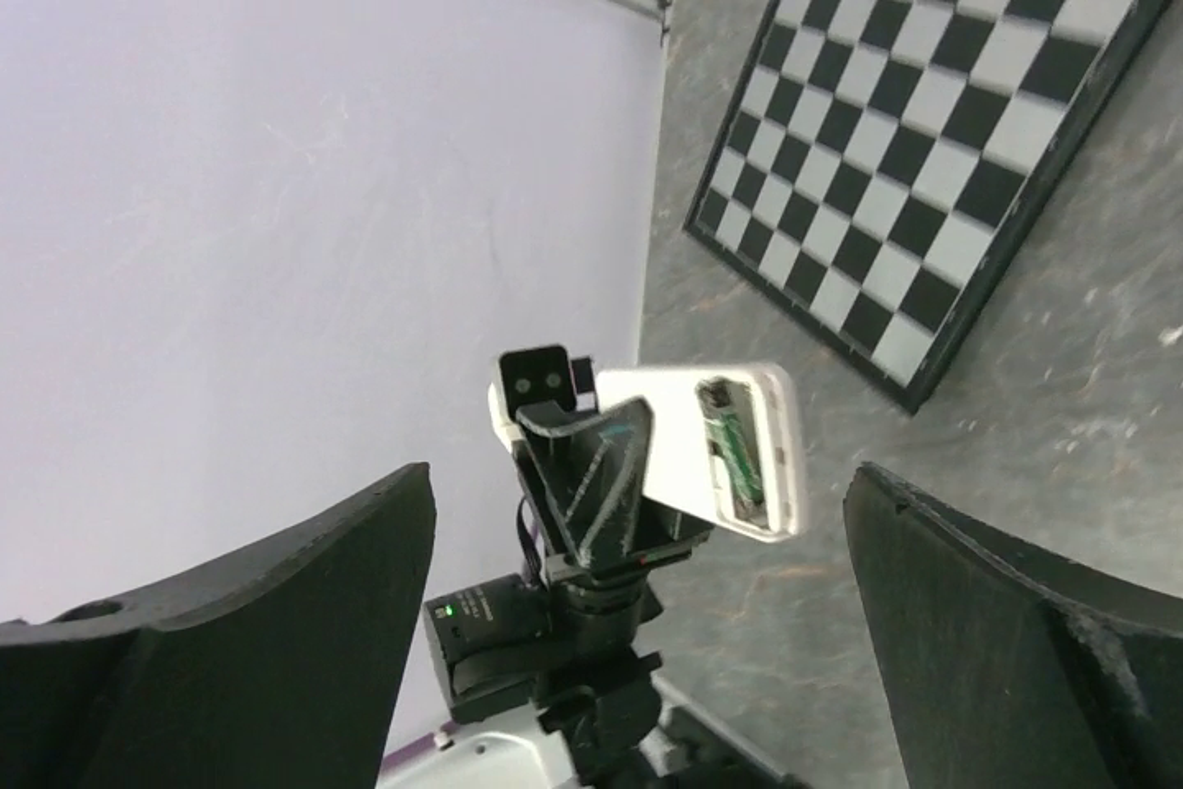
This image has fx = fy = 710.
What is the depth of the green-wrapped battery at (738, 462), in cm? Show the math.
Real size ≈ 4.4 cm
Edge pixels: (708, 382), (758, 515)
Size in pixels = sqrt((758 - 708)^2 + (515 - 382)^2) = 142 px
Distance = focal length * real size / size in pixels = 710 * 4.4 / 142 = 22.0 cm
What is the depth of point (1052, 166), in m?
0.390
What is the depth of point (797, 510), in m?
0.210
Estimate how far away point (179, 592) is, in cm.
8.1
